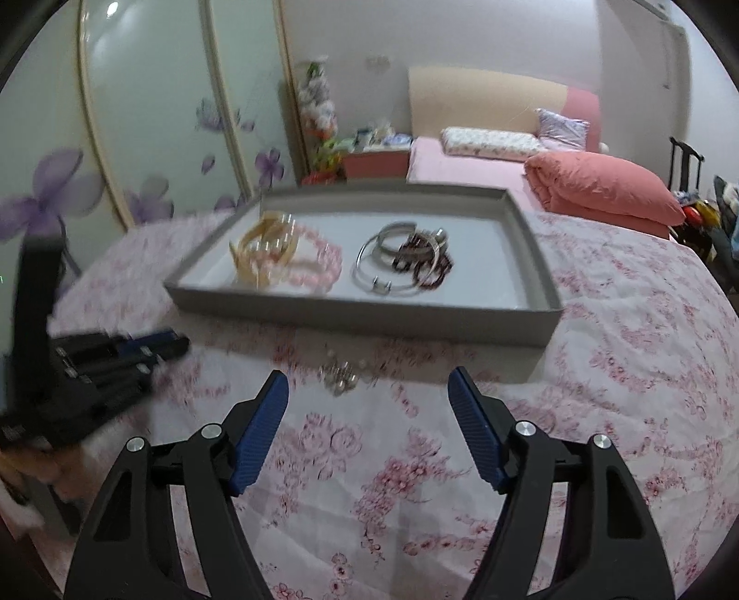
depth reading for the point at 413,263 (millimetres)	245
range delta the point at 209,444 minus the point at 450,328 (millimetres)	-106
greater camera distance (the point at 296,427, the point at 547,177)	point at 547,177
